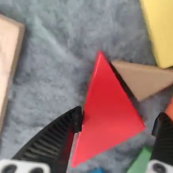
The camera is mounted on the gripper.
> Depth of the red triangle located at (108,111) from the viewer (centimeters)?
11.2 cm.
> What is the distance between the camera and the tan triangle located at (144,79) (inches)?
4.1 in.
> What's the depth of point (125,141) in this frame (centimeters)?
13.3 cm.
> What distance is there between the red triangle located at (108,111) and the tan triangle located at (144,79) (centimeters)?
3.3 cm.
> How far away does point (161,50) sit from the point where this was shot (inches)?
3.8 in.
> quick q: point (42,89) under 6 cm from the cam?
Nope.
